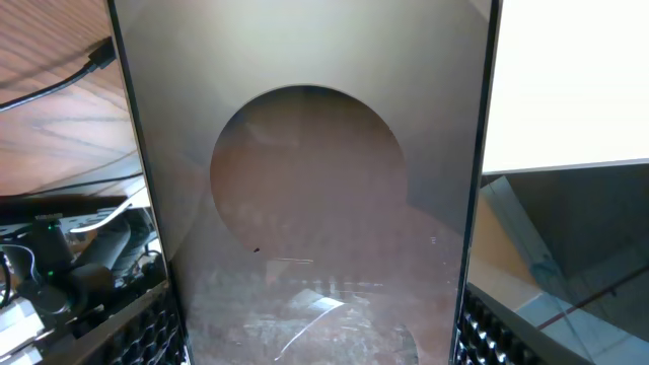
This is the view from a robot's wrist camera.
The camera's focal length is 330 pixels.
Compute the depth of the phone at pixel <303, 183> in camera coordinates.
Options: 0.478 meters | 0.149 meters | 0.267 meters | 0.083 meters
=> 0.083 meters
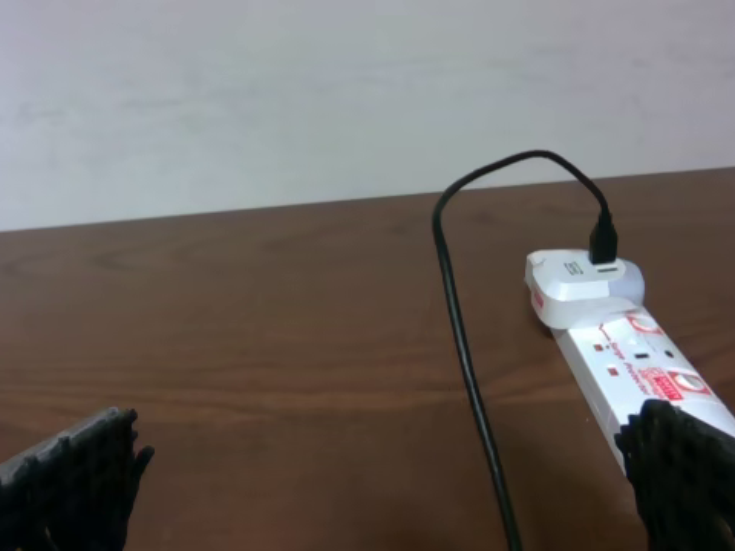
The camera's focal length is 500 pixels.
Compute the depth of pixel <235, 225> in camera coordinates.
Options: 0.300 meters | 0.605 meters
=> 0.605 meters
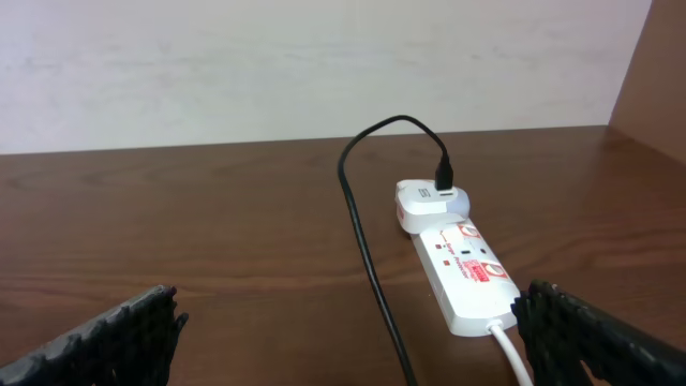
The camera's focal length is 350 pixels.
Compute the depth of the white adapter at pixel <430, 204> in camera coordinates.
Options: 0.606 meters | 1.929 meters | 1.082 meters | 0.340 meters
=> 0.340 meters
